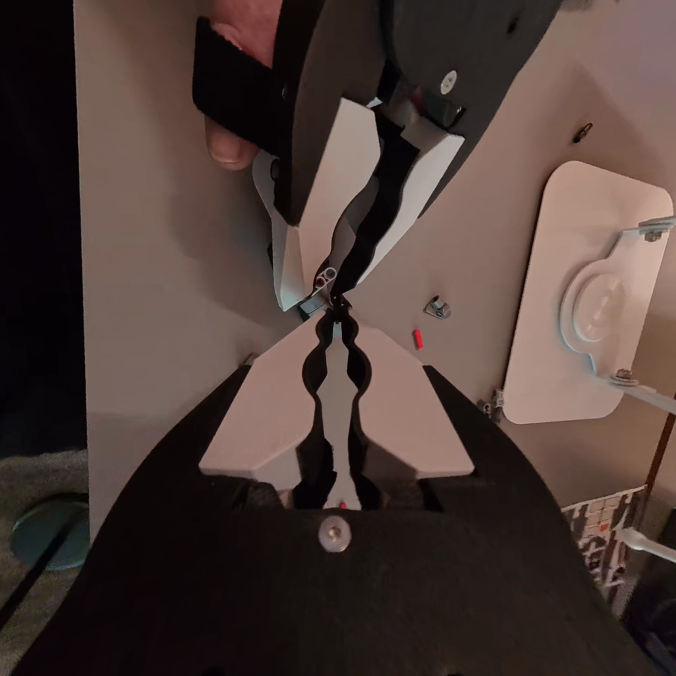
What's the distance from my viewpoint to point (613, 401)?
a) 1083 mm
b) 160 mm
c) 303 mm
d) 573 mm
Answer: c) 303 mm
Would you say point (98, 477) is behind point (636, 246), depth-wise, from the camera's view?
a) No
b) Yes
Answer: a) No
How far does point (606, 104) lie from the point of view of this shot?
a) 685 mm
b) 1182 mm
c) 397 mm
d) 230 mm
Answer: d) 230 mm
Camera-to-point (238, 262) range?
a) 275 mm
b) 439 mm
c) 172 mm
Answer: c) 172 mm
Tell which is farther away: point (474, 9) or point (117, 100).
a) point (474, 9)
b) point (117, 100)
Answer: b) point (117, 100)
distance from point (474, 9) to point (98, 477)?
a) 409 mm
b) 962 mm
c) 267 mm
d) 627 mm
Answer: c) 267 mm
